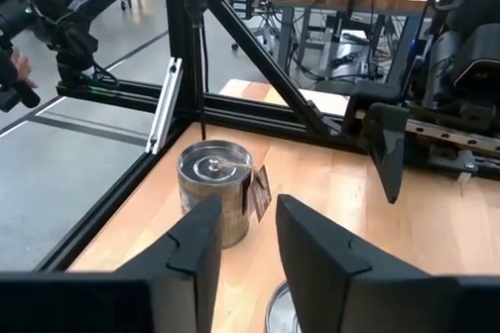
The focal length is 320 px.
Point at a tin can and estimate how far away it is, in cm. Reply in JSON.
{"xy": [216, 161], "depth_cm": 31.8}
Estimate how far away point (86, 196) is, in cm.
156.9
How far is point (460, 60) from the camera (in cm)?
24.4
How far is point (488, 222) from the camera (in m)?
0.369
